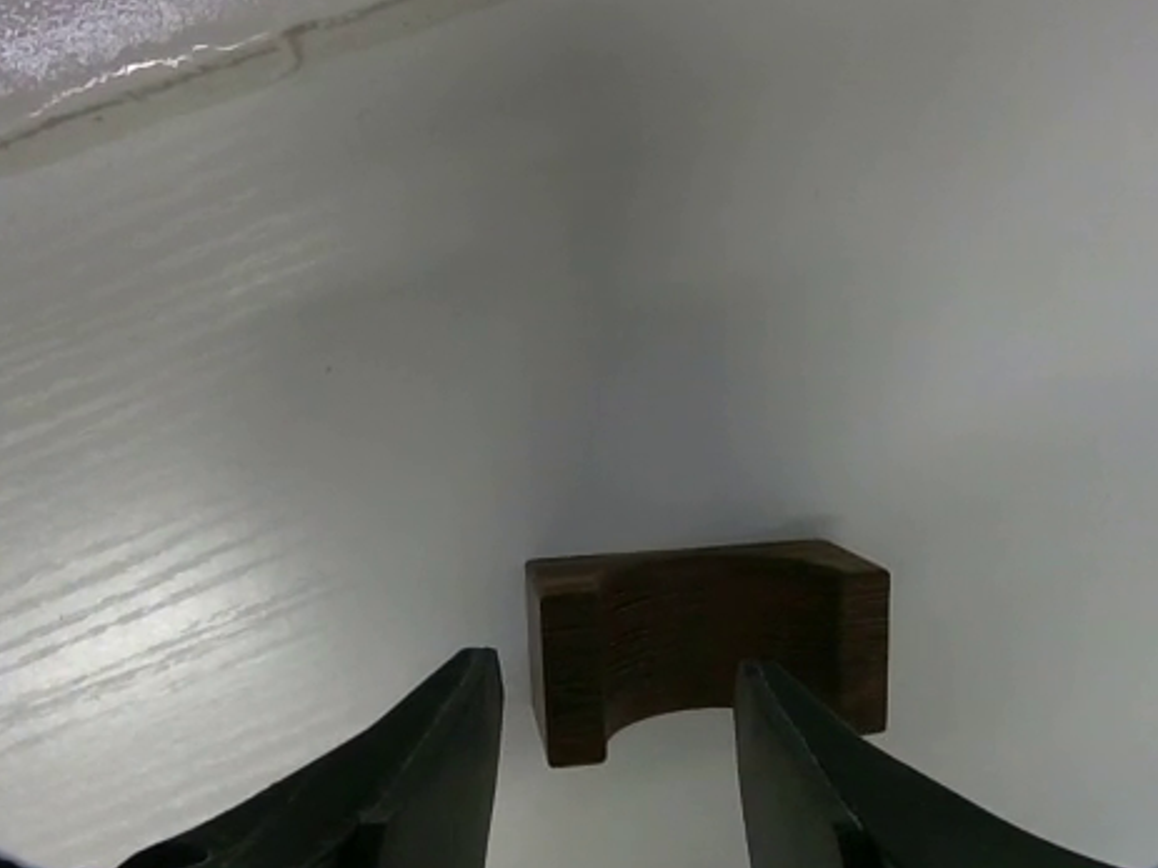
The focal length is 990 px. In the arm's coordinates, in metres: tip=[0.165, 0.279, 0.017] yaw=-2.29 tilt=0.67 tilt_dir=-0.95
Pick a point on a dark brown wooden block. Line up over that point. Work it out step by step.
Dark brown wooden block: at (639, 634)
Going straight down, the gripper lands at: (596, 673)
Gap right in the picture ≈ 0.009 m
Gap up in the picture ≈ 0.002 m
Picture right, in the arm's axes = (cos(yaw), sin(yaw)) = (cos(-2.29), sin(-2.29)) = (-0.659, -0.752)
Picture up, in the arm's axes = (-sin(yaw), cos(yaw)) = (0.752, -0.659)
Move = gap right × picture right + gap up × picture up = 0.009 × (-0.659, -0.752) + 0.002 × (0.752, -0.659) = (-0.004, -0.008) m
New position = tip + move = (0.165, 0.279) + (-0.004, -0.008) = (0.161, 0.271) m
Distance to move = √((-0.004)² + (-0.008)²) = 0.009 m
Lined up to begin with (within 0.02 m)? 0.009 < 0.02, so yes
